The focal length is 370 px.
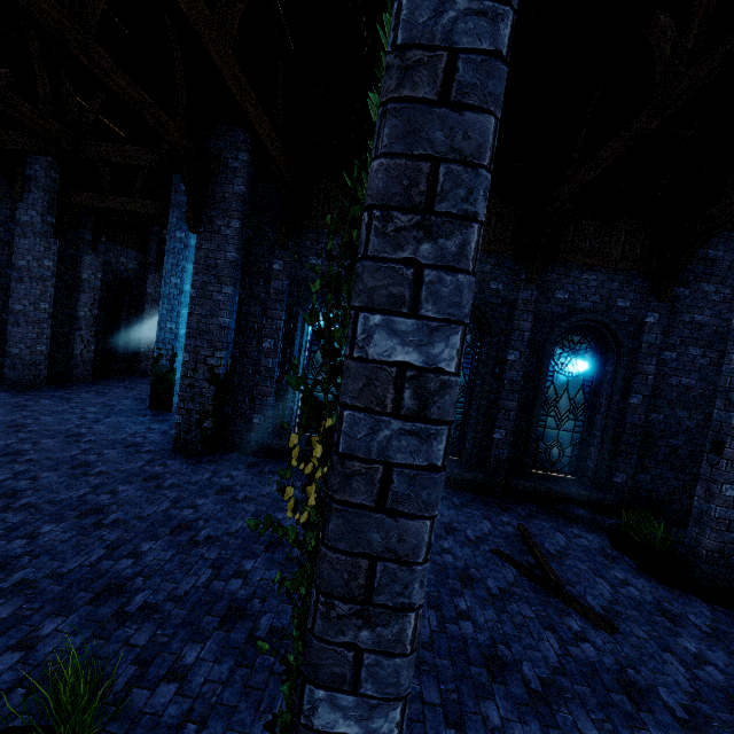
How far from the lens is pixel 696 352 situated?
866 centimetres

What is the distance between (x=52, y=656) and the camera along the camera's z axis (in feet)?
11.3

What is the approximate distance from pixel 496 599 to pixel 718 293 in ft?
28.7

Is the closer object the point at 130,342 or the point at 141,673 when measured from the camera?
the point at 141,673

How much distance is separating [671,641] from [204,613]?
6022 mm

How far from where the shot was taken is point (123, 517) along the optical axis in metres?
5.86

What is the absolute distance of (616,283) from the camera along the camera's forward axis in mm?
8672

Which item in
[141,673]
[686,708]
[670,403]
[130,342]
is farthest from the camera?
[130,342]

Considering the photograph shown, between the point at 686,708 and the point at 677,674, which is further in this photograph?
the point at 677,674

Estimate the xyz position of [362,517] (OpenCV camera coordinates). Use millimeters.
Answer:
(-16, 612, 1490)

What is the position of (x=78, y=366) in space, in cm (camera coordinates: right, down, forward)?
(-1156, -2, 1470)

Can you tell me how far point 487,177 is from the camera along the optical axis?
4.65 feet

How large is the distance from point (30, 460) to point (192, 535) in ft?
14.6

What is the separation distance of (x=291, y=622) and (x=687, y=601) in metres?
6.27

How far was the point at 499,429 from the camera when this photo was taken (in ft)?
29.5

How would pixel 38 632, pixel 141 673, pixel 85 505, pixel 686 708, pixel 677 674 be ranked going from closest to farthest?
1. pixel 141 673
2. pixel 38 632
3. pixel 686 708
4. pixel 677 674
5. pixel 85 505

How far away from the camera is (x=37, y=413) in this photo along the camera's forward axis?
33.7ft

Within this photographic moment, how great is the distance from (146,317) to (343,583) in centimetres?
2032

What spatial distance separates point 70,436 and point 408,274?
1076 cm

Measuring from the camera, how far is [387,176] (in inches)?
55.4

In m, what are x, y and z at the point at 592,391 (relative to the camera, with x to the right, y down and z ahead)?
(5.67, 0.62, 9.23)

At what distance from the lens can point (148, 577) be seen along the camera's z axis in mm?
4641

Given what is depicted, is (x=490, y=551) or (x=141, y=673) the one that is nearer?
(x=141, y=673)
